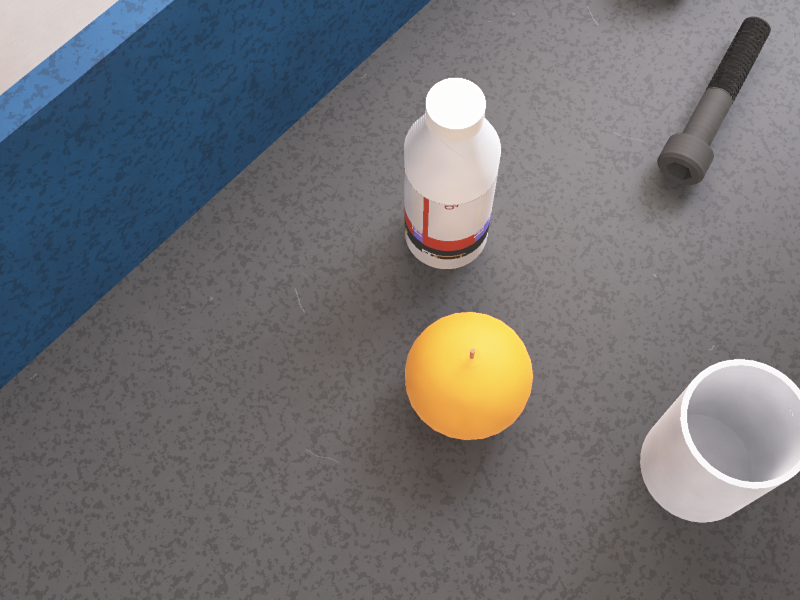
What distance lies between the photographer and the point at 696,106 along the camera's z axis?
676mm

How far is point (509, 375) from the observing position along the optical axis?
1.782 feet

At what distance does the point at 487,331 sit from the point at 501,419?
0.05m

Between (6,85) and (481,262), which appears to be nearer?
(481,262)

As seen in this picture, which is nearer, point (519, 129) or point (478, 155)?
point (478, 155)

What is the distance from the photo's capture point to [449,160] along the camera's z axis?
1.723 feet

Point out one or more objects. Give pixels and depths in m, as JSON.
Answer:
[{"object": "bottle", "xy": [450, 176], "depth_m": 0.532}]

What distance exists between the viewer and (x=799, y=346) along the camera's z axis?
61.2cm

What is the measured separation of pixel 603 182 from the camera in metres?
0.66

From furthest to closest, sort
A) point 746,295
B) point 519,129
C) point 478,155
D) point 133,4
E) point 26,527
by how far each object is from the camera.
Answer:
1. point 519,129
2. point 746,295
3. point 26,527
4. point 478,155
5. point 133,4

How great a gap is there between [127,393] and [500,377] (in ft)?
0.74

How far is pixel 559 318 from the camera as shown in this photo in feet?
2.04

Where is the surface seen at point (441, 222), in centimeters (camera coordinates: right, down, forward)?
(2.4, -4.4, 57.4)

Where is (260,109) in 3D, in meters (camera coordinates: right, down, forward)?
(-0.086, -0.118, 0.627)

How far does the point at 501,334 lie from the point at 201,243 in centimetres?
20.9

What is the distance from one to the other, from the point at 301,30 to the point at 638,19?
248 millimetres

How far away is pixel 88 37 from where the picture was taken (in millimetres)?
485

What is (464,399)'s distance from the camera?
539mm
